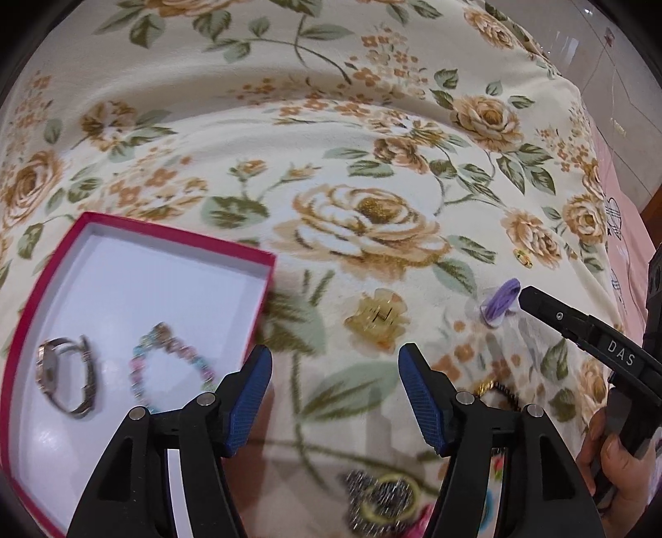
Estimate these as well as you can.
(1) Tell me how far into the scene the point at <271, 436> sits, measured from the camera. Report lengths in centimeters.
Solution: About 12.1 cm.
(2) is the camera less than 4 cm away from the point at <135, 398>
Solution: No.
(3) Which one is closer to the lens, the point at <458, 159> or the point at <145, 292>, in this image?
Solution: The point at <145, 292>.
